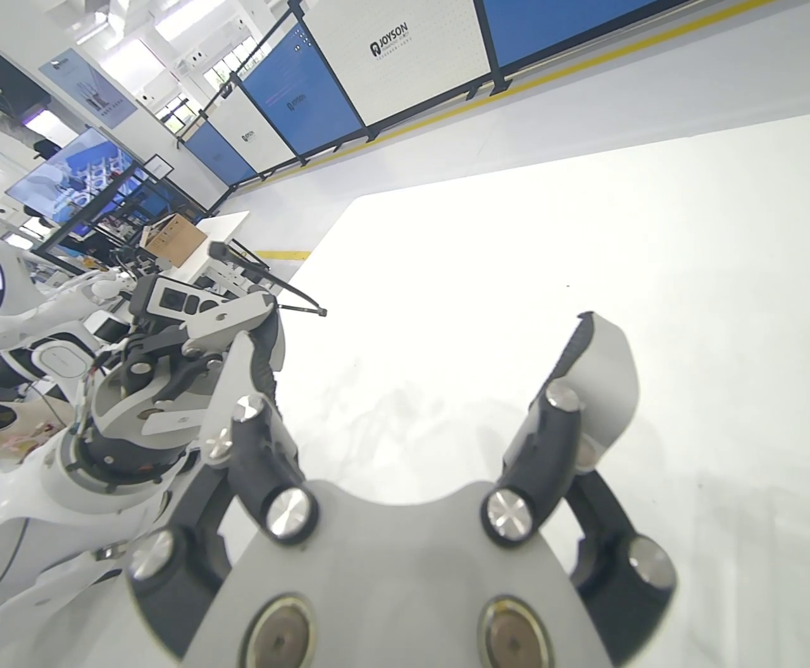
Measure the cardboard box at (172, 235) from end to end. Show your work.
Real size ≈ 22.3 cm
Opposite edges: (156, 256), (186, 219)
Size in the image = √((186 - 156)² + (256 - 219)²) = 48 px
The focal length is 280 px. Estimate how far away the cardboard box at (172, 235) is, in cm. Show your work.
Distance from the camera = focal length × real size / size in the image = 280 × 22.3 / 48 = 130.1 cm
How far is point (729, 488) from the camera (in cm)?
17.5
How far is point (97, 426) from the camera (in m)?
0.168
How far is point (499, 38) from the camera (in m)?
1.876
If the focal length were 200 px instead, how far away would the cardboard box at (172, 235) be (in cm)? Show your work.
Distance from the camera = focal length × real size / size in the image = 200 × 22.3 / 48 = 92.9 cm
